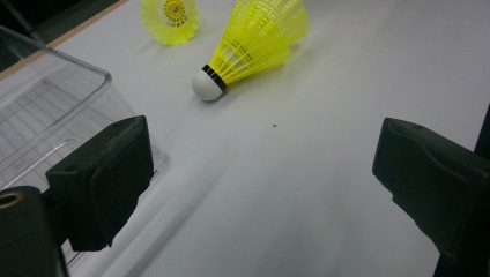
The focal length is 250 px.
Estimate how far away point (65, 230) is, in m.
0.063
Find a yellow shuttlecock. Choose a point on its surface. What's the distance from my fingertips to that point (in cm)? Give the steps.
Where the fingertips would meet: at (267, 152), depth ~ 11.2 cm
Yellow shuttlecock: at (169, 15), depth ~ 29.1 cm
Ahead = object depth - fingertip depth = 29.1 - 11.2 = 17.9 cm
Right of the fingertips ~ -9.8 cm
Down from the fingertips ~ -15.0 cm
Distance = sqrt(ahead**2 + right**2 + down**2) = sqrt(17.9**2 + (-9.8)**2 + (-15.0)**2) = 25.3 cm
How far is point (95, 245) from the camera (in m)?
0.067
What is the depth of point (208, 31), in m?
0.304
